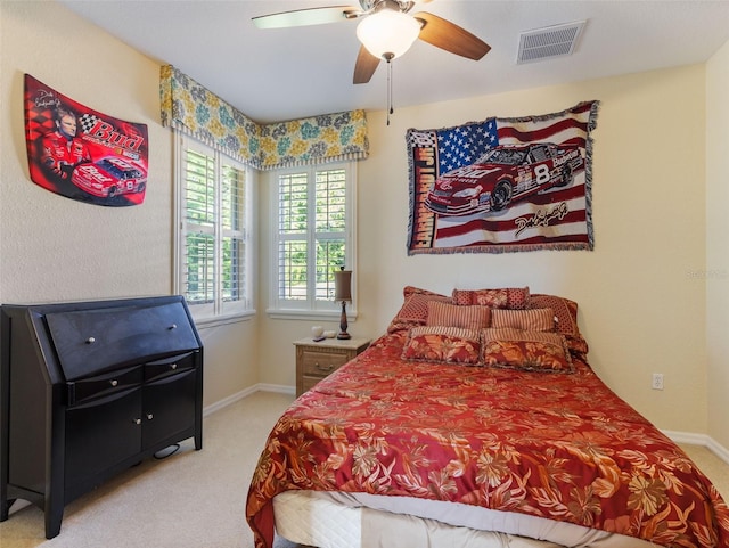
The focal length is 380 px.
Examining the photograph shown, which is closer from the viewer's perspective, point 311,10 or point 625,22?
point 311,10

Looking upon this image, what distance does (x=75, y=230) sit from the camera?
7.40ft

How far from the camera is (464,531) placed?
1.34 metres

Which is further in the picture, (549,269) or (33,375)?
(549,269)

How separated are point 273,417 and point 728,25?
4142 mm

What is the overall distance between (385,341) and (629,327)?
1.86 m

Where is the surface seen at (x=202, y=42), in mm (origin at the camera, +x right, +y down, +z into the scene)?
(-1079, -1538, 2496)

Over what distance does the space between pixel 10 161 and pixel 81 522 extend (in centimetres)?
187

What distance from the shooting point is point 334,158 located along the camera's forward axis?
364 cm

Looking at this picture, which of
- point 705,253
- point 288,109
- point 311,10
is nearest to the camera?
point 311,10

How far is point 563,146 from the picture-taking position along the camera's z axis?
3004 mm

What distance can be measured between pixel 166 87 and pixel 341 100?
1383 mm

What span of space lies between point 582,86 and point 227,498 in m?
3.78

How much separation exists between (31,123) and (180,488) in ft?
7.11

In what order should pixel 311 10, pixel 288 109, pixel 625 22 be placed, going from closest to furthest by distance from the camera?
pixel 311 10
pixel 625 22
pixel 288 109

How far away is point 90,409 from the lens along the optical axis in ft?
6.22

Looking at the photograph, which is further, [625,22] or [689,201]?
[689,201]

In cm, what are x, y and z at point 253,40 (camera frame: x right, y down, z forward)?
(-73, -153, 246)

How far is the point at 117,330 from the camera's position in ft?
6.89

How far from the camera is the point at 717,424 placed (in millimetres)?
2574

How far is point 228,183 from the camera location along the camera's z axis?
360 centimetres

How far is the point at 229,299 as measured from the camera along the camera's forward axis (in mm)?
3615

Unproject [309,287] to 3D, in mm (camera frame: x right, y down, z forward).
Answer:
(-566, 140, 3844)
